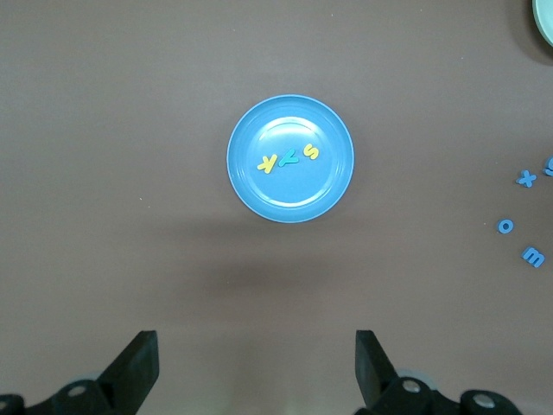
What's the blue plate near <290, 147>'s width, in inches?

7.7 inches.

From this vantage point, how far off is the blue plate near <290, 147>, in inches?

20.9 inches.

